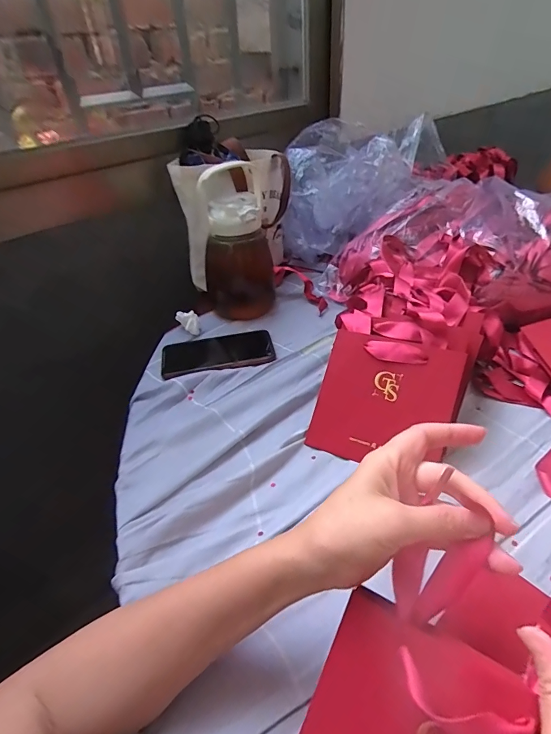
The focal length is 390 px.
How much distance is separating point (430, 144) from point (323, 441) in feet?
2.086

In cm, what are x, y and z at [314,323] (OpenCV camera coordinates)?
(6.3, -7.1, 63.8)

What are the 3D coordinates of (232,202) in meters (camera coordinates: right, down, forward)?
(-0.064, -0.241, 0.576)

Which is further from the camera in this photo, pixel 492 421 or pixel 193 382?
pixel 193 382

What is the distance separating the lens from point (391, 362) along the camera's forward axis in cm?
42.7

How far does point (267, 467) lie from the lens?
41.7 centimetres

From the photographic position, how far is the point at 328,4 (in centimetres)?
75.4

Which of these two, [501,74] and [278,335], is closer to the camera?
[278,335]

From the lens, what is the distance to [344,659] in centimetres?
23.8

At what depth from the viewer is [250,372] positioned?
54.5 centimetres

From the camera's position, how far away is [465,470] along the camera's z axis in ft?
1.315

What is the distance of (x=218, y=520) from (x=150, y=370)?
283mm

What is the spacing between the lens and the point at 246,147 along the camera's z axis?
0.735m

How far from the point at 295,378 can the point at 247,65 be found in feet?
3.942

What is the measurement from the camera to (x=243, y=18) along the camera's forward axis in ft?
3.936

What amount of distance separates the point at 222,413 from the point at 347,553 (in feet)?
0.940

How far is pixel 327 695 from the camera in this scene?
23.5cm

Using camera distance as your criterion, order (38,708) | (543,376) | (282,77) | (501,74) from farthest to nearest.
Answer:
(501,74) → (282,77) → (543,376) → (38,708)

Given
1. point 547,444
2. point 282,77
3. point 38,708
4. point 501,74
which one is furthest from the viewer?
point 501,74

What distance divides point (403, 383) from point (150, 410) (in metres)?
0.309

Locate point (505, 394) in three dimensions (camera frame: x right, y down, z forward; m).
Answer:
(0.286, 0.034, 0.489)

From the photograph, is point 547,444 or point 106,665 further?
point 547,444

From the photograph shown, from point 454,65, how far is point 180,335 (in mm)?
980
